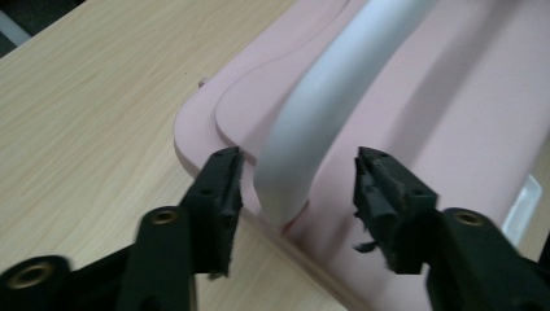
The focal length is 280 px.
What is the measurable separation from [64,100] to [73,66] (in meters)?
0.05

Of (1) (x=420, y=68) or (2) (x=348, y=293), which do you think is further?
(1) (x=420, y=68)

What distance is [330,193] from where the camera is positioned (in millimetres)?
128

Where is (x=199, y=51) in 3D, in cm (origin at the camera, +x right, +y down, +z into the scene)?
(-9.4, -13.0, 34.9)

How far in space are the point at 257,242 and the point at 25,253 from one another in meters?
0.21

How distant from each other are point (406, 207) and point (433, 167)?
81mm

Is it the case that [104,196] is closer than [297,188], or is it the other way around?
[297,188]

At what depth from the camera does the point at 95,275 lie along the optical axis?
63mm

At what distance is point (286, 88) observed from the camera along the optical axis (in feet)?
0.48

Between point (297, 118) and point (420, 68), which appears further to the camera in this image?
point (420, 68)

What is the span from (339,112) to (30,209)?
1.091 feet

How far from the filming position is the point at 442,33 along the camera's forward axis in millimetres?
167

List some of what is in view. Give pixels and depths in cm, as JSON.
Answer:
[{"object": "handle", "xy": [337, 83], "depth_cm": 6.6}]

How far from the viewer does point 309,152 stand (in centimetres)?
7.0

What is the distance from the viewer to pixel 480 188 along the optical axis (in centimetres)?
13.5

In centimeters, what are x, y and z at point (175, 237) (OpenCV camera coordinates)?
(-2.2, 1.8, 6.1)

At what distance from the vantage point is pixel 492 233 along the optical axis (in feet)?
0.20

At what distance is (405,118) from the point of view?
14.7 centimetres
